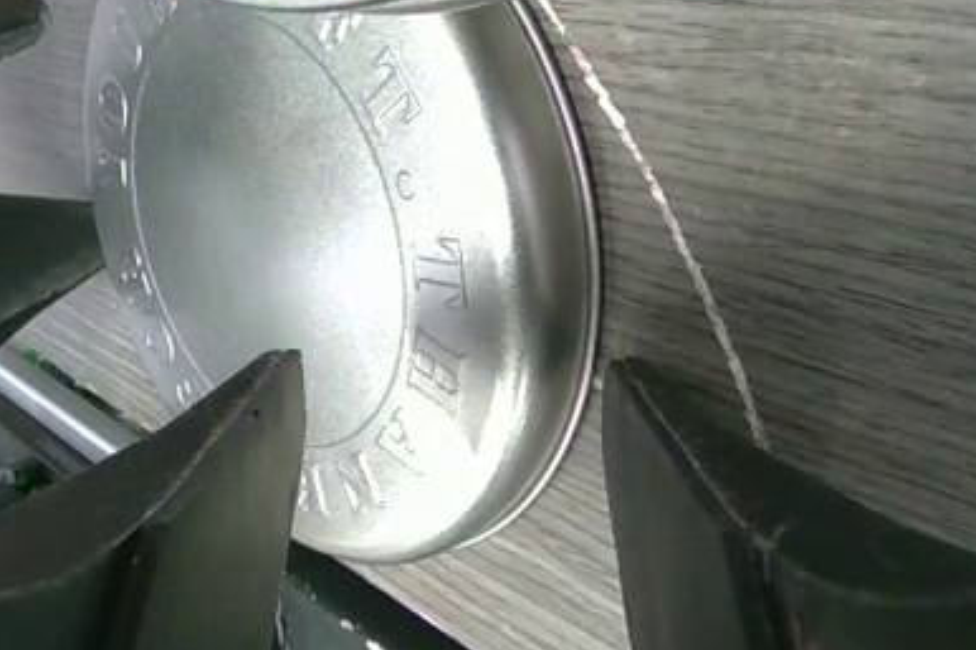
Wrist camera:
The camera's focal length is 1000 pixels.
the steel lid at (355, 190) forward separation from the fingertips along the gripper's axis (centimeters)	3.2
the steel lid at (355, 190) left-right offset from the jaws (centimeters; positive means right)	-1.6
